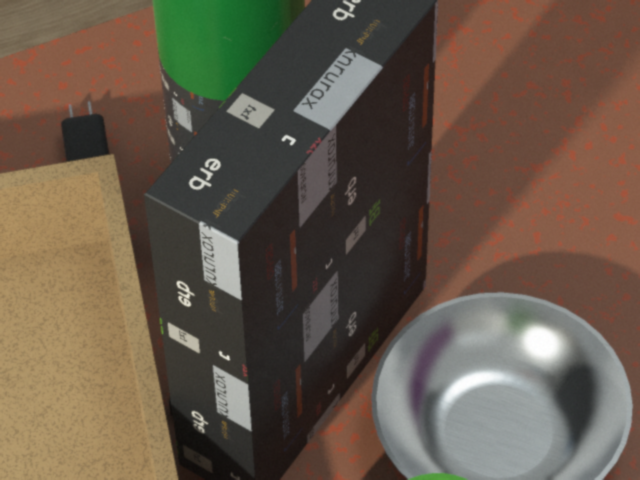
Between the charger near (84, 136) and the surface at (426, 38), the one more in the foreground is the surface at (426, 38).
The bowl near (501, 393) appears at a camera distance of 4.6 ft.
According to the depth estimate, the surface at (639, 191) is 4.9 ft from the camera.
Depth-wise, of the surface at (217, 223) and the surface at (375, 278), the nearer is the surface at (217, 223).
